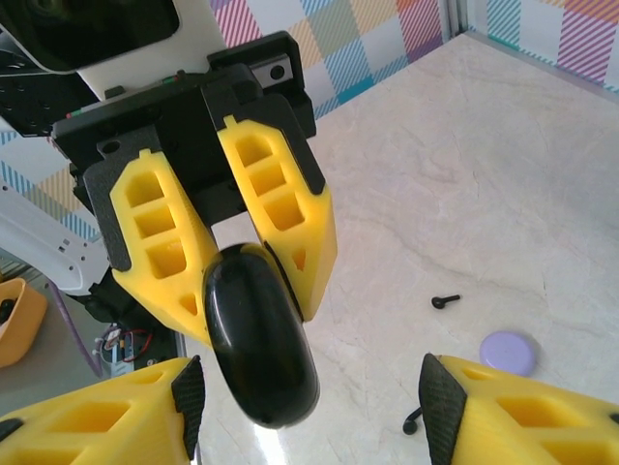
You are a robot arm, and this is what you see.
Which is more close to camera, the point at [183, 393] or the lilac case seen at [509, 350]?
point at [183, 393]
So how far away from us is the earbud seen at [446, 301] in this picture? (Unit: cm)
44.4
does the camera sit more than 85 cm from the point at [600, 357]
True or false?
False
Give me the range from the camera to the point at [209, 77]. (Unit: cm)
13.2
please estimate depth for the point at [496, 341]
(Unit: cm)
38.8
